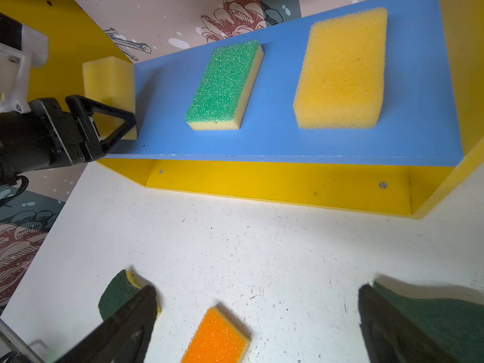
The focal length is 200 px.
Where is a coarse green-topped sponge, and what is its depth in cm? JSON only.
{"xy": [217, 109], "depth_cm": 22.8}
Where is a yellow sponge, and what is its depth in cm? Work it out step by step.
Location: (340, 89)
Opposite edges: (303, 66), (383, 70)
Span in pixels = sqrt((383 - 303)^2 + (70 - 66)^2) = 80 px
Physical span ≈ 6.8 cm
Depth = focal length * physical span / span in pixels = 200 * 6.8 / 80 = 17.0 cm
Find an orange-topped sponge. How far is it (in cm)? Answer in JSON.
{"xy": [219, 343], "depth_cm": 26.3}
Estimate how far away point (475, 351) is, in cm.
18.2
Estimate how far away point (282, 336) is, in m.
0.26
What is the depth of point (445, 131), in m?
0.15
